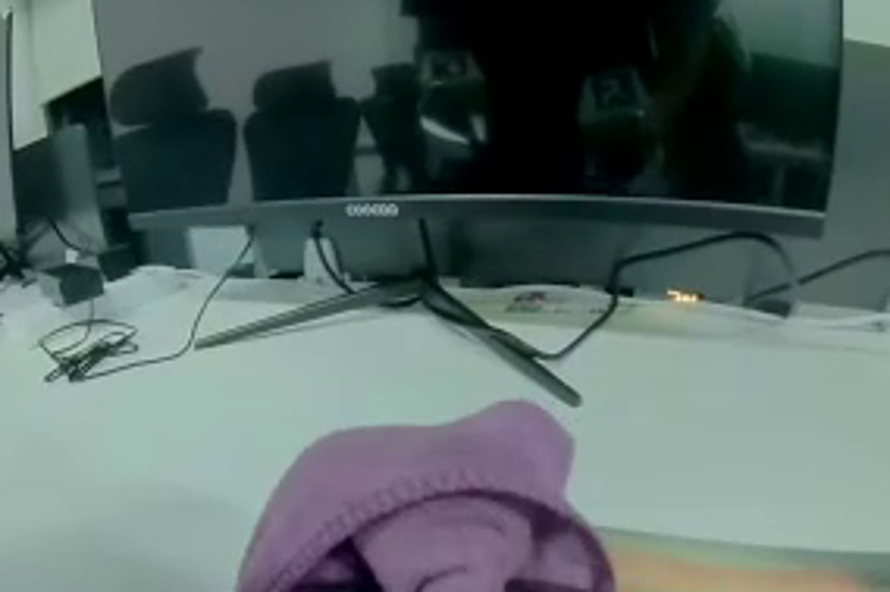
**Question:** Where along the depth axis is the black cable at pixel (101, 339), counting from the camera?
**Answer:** 41.4 centimeters.

